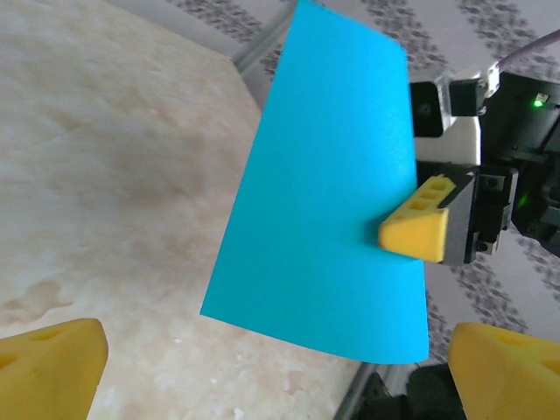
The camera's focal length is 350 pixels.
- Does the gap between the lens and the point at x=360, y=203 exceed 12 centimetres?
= Yes
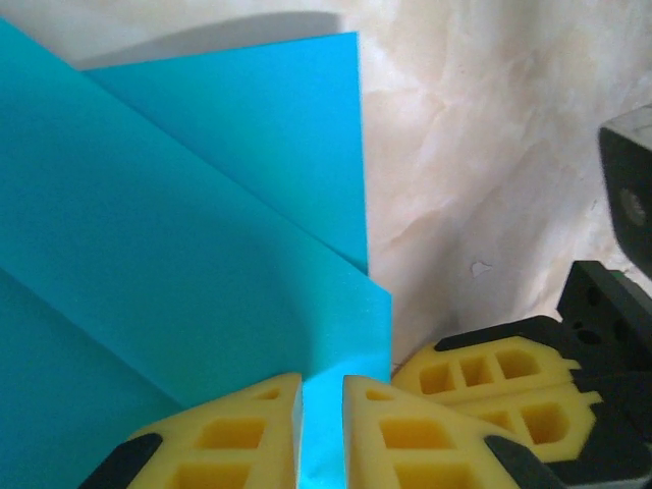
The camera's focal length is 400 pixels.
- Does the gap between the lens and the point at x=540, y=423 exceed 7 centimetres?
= Yes
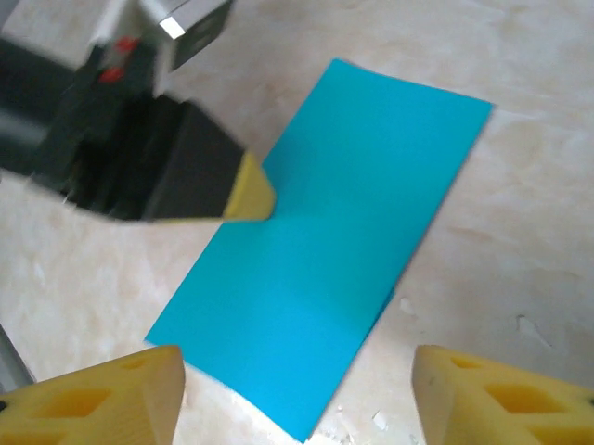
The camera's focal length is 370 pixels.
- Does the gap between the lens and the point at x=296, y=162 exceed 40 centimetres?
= No
